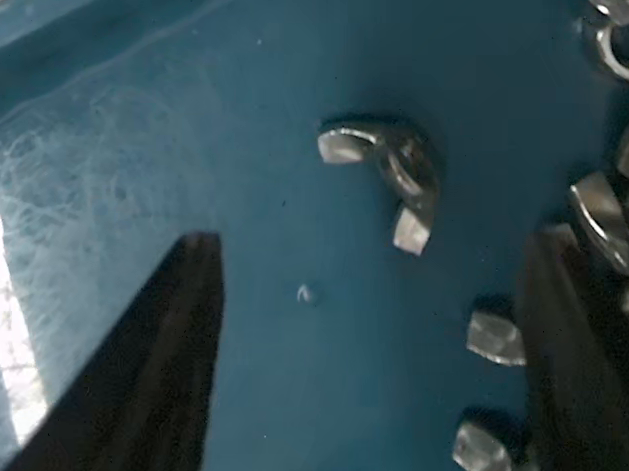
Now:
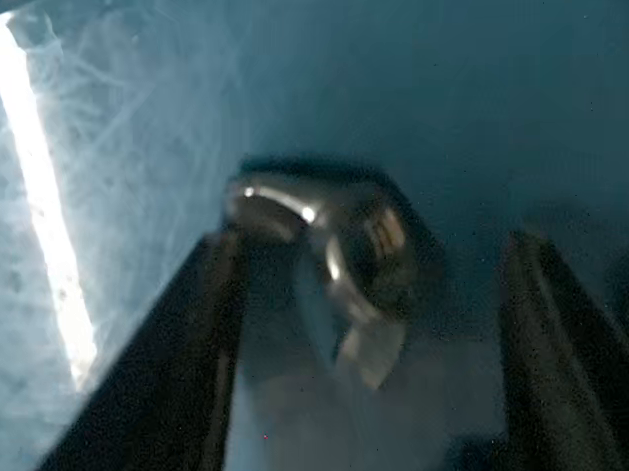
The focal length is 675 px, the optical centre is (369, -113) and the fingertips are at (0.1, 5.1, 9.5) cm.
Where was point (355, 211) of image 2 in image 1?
[397, 142]
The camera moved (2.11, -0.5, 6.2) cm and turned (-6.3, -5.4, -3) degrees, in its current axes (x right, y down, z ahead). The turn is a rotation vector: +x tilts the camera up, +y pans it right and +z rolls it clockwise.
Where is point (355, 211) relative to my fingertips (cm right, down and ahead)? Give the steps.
Match in image 1: (397, 142)
Lens distortion: small
Without the rotation = (397, 142) rotated by (6.3, 5.4, 3) degrees = (448, 64)
Disparity in y = 64 - 211 = -147 px
Pixels from centre = 64 - (-113) = 177 px
Depth = (focal length * move down - pixels from centre * move ahead) / disparity = (675 * (-0.5) - 177 * 6.2) / (-147) = (-337.5 - 1097.4) / (-147) = -1434.9 / (-147) = 9.8 cm
Right of the camera: about -0.2 cm
Down from the camera: about 4.4 cm
Offset = (right, down, depth) - fingertips = (-0.2, 4.4, 9.8) - (0.1, 5.1, 9.5) = (-0.3, -0.7, 0.3) cm
Is that point where the fingertips would close? maybe
